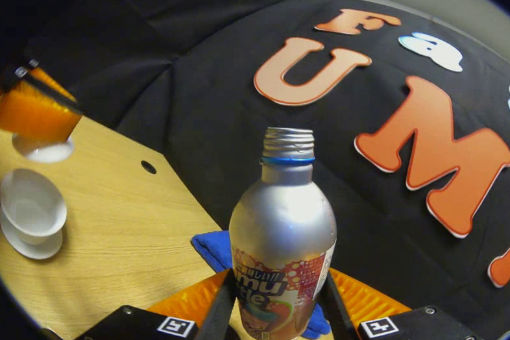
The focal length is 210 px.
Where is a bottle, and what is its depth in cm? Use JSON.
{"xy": [283, 223], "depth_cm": 9.3}
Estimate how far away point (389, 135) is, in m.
0.383
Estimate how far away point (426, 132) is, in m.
0.352
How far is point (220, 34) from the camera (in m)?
0.585
